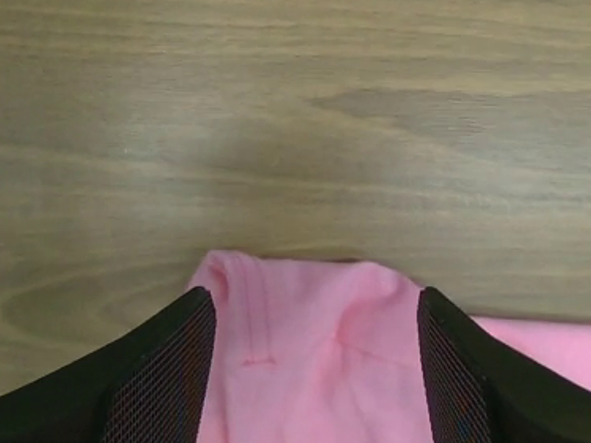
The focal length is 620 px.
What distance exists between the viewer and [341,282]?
0.706ft

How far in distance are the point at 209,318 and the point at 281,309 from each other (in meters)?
0.070

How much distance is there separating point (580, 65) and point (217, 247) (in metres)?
0.151

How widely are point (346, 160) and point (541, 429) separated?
0.535ft

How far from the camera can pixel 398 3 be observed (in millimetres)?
220

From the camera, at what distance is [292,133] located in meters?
0.220

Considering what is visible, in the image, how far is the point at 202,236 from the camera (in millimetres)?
220

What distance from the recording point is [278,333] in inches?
8.50

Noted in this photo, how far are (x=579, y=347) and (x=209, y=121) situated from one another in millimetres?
161

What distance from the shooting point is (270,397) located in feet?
0.723

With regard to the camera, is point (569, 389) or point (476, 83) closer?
point (569, 389)

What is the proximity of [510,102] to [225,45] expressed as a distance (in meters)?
0.106

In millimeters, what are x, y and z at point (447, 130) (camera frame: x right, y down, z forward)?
(56, -33, 224)

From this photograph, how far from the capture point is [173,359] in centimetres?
11.7

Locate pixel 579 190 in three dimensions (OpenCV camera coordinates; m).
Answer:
(0.109, -0.012, 0.230)

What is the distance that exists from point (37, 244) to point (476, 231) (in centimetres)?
15.5

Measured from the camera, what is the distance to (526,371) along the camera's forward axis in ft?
0.297

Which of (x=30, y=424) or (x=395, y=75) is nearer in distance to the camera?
(x=30, y=424)

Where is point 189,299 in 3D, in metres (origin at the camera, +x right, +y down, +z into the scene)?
(-0.023, 0.017, 0.138)

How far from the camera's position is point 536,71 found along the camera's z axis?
0.225m
